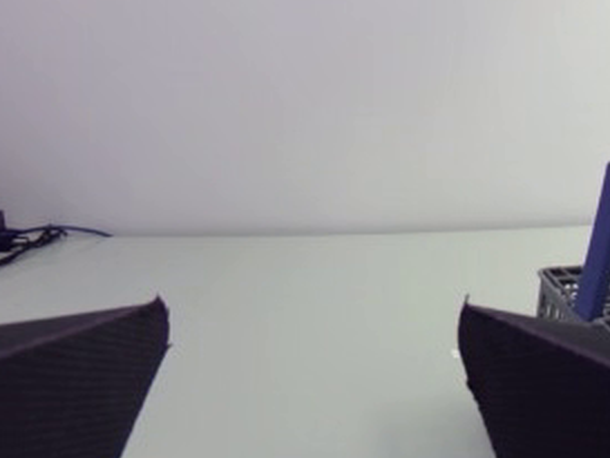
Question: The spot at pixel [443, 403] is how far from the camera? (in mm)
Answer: 378 mm

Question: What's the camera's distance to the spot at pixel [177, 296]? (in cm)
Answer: 59.0 cm

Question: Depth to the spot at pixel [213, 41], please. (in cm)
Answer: 72.8 cm

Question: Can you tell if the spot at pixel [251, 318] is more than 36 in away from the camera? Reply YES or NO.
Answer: NO

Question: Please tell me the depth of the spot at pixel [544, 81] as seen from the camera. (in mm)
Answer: 743 mm

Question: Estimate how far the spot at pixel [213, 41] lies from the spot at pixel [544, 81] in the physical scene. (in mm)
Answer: 539 mm

